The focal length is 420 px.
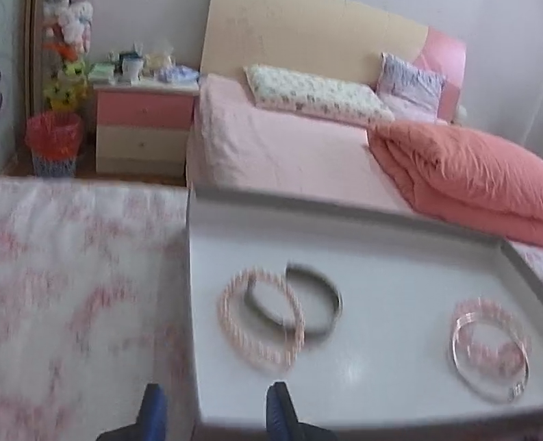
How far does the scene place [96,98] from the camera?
5.903ft

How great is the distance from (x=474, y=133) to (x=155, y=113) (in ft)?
4.30

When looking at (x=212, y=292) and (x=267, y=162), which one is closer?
(x=212, y=292)

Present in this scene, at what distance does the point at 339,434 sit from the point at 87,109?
1.99 meters

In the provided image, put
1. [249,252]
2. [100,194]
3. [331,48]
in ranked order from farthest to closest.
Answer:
[331,48]
[100,194]
[249,252]

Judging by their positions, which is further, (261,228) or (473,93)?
(473,93)

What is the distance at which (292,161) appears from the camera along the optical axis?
4.340 ft

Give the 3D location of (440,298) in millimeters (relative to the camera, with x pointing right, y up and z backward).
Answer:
(143, -60, -328)

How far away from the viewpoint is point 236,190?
33.2cm

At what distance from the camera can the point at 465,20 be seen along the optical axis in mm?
2165

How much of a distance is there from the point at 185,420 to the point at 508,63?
2.97 metres

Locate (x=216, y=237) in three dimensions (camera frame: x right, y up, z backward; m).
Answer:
(-0.042, -0.013, -0.320)

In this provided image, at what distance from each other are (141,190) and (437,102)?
2222 millimetres

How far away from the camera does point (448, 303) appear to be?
0.33 metres

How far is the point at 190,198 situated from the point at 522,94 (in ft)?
9.83

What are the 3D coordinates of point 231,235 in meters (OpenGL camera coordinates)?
(-0.031, -0.011, -0.328)

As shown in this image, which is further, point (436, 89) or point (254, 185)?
point (436, 89)

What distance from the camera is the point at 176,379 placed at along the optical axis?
0.20 meters

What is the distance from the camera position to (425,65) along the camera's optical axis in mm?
2183

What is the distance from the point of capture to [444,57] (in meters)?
2.19

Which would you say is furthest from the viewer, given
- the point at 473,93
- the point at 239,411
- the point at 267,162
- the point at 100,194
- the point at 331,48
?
the point at 473,93

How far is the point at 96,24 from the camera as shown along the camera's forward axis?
1.82m

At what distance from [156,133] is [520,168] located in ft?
4.91
